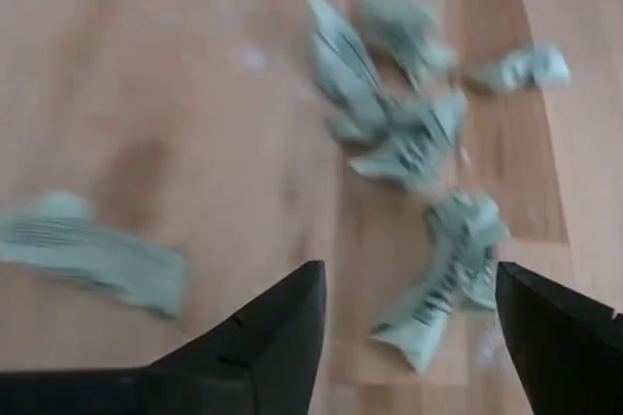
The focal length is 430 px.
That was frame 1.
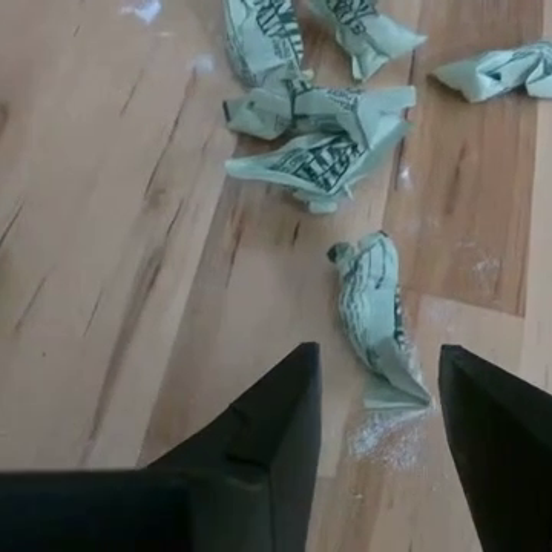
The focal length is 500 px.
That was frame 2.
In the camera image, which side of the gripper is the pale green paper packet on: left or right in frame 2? Right
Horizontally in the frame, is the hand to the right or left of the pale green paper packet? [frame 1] Right
